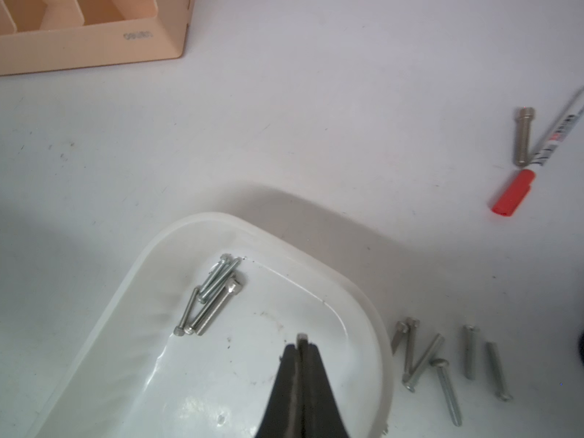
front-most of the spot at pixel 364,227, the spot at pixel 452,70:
The spot at pixel 364,227.
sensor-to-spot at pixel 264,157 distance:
9.2 in.
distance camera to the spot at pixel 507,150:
8.2 in.
